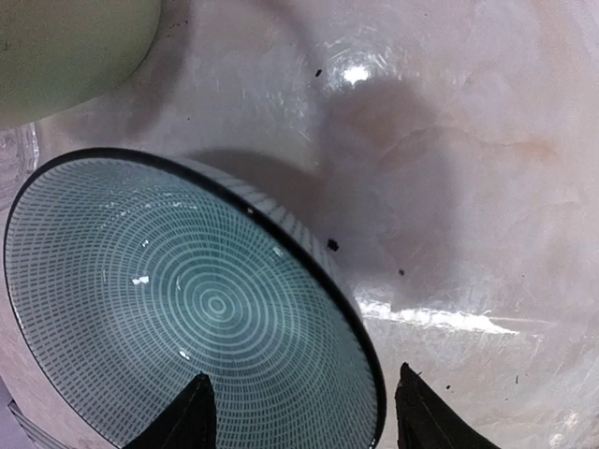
the bowl located at (156, 273) offset from gripper (L/R) = 6 cm left.
end effector approach distance the bowl located at (156, 273) = 4 cm.
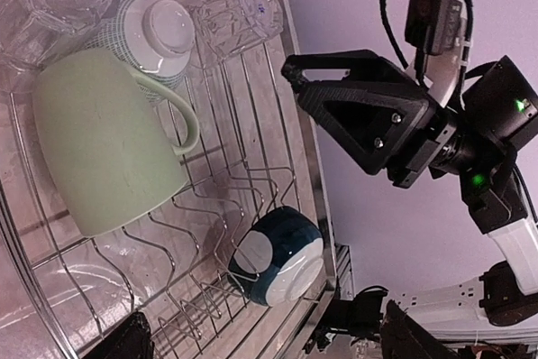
the handle offset from gripper (L/R) = 6 cm left.
end effector approach distance the handle = 18 cm.
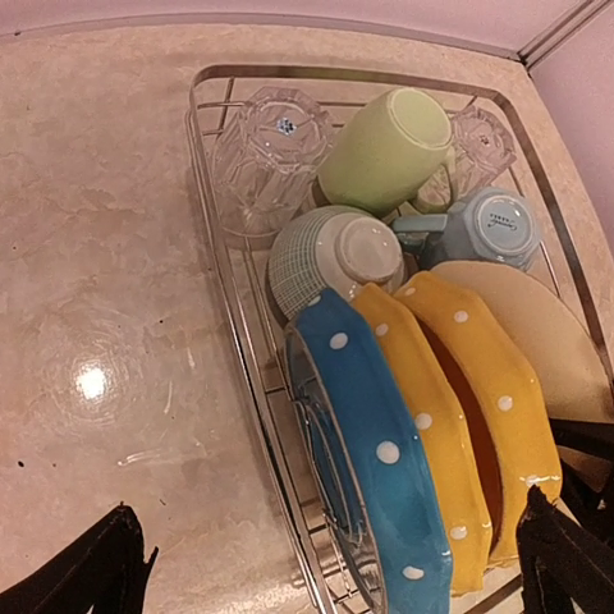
the yellow dotted plate located at (431, 402) offset from gripper (L/R) = 4 cm right.
end effector approach distance the light blue mug = 23 cm.
